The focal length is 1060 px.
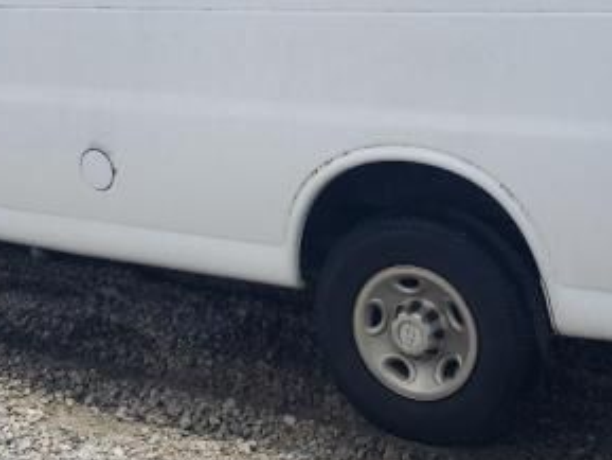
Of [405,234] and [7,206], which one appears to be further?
[7,206]

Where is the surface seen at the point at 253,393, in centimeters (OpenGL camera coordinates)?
(-21, -65, -430)

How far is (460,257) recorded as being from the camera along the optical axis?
3.51 meters

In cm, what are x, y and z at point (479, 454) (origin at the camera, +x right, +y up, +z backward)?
(61, -78, -375)

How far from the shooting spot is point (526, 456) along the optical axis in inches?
148

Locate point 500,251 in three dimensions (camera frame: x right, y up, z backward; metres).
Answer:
(0.65, -0.07, -3.53)

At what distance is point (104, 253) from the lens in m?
4.39

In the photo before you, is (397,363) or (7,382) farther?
(7,382)

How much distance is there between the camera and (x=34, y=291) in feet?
17.8

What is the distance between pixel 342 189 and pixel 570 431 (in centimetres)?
122

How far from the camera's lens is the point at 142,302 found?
522cm

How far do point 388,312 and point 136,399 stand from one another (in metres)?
1.16

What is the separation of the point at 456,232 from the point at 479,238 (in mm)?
80

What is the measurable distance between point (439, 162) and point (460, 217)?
246 millimetres

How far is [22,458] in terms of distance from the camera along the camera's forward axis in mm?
3795

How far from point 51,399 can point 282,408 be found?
36.8 inches

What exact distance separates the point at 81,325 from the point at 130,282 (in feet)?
1.60

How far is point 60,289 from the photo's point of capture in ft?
17.9

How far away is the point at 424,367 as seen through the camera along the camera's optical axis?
3.75 m

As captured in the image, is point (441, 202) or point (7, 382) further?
point (7, 382)

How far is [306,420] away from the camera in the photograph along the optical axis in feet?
13.3
